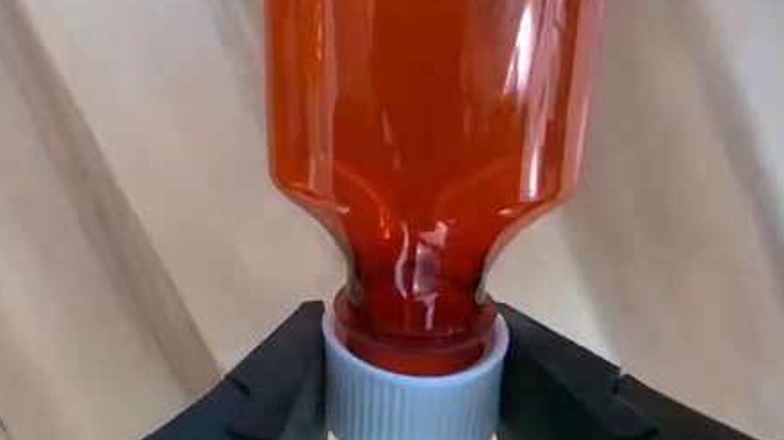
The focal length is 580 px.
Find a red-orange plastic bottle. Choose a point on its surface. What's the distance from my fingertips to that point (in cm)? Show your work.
Where the fingertips would meet: pixel (411, 326), depth ~ 10.9 cm
Red-orange plastic bottle: pixel (430, 102), depth ~ 6.5 cm
Ahead = object depth - fingertip depth = 6.5 - 10.9 = -4.4 cm
Right of the fingertips ~ -0.2 cm
Down from the fingertips ~ -3.3 cm
Straight-line distance = sqrt(ahead**2 + right**2 + down**2) = sqrt((-4.4)**2 + (-0.2)**2 + (-3.3)**2) = 5.5 cm
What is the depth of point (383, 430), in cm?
7.7
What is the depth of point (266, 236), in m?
0.130
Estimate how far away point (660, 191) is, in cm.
12.1
